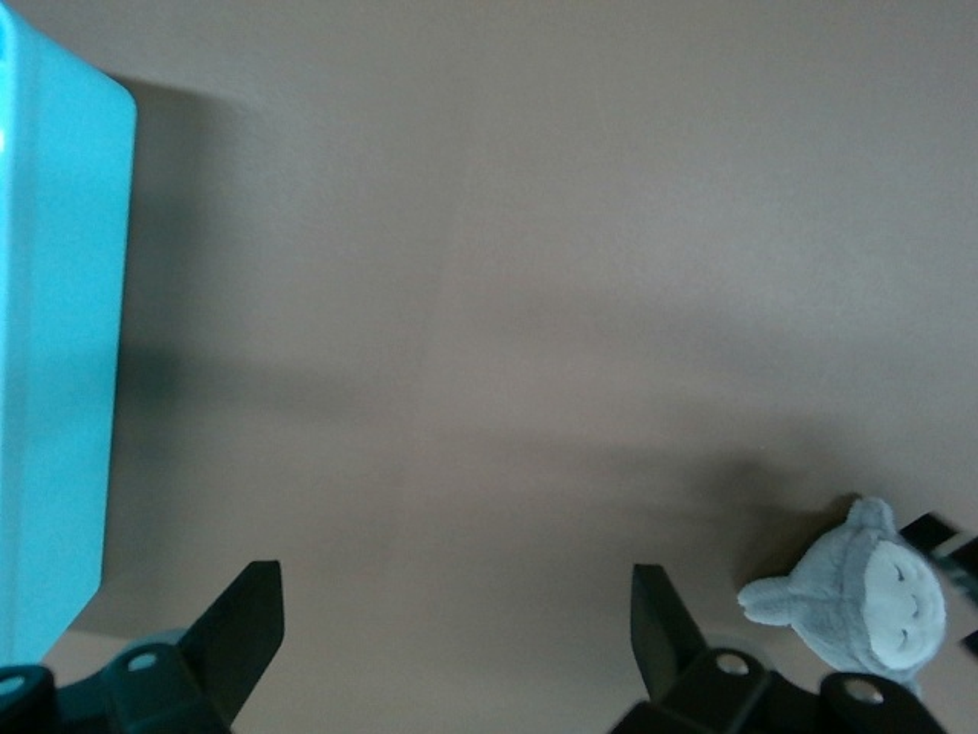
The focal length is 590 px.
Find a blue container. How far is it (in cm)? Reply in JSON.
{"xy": [66, 115], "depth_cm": 24.8}
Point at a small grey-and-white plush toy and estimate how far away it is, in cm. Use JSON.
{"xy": [864, 600], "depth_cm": 33.9}
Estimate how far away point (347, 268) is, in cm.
33.1
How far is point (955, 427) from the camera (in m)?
0.378
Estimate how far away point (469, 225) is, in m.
0.330
